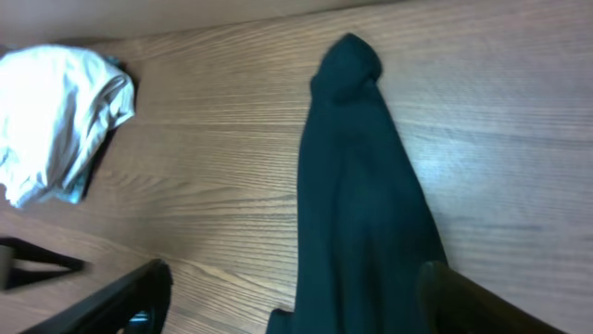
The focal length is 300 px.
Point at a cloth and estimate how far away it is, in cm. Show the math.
Pixel: (369, 239)
Endpoints: (297, 181), (426, 204)
Size in the image = √((426 - 297)² + (204 - 181)²) = 131 px
Physical size ≈ 15.9 cm
Distance from the camera = focal length × physical size / size in the image = 300 × 15.9 / 131 = 36.4 cm
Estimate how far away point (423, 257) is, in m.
0.325
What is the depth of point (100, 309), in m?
0.062
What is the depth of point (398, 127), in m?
0.360
